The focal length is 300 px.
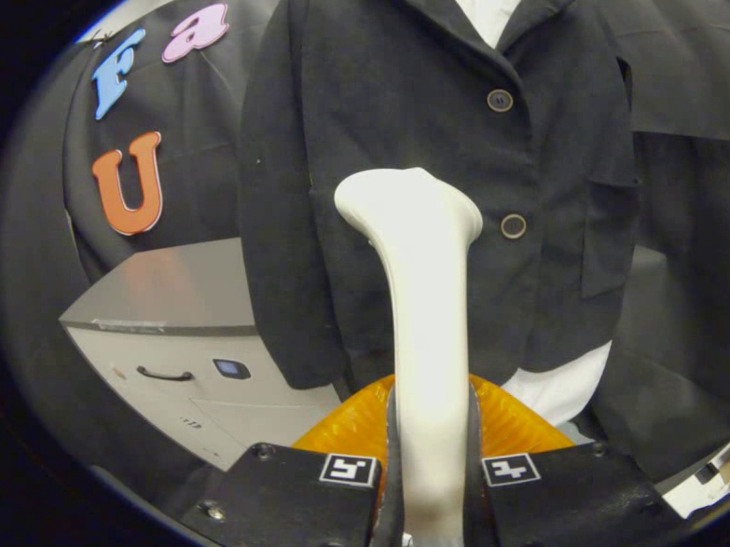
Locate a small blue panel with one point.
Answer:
(231, 369)

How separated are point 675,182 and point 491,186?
0.688 meters

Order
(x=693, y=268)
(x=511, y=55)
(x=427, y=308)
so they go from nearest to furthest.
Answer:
(x=427, y=308)
(x=511, y=55)
(x=693, y=268)

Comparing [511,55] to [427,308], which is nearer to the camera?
[427,308]

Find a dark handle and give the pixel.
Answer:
(163,376)

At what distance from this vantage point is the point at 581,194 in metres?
0.224

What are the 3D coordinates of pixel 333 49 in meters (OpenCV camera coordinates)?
(-0.043, -0.208, 0.180)

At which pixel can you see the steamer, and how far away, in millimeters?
(429, 310), 121 millimeters

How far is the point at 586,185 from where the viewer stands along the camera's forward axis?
0.723ft

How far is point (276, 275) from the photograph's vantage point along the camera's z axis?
24.7 centimetres

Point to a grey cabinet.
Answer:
(181, 343)

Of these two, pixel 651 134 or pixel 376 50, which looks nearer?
pixel 376 50

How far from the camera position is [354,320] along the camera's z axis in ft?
0.833

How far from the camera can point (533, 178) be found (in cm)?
21.1

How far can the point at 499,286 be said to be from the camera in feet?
0.785

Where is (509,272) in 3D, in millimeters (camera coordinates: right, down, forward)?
(122, 0, 236)

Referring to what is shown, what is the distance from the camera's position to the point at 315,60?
18.4 cm

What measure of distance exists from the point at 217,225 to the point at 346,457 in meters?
0.796

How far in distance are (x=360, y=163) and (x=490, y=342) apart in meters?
0.212

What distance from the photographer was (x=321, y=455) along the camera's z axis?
0.074 m

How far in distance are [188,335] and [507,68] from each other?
1.446ft

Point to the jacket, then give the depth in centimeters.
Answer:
(429,122), 20.2 centimeters
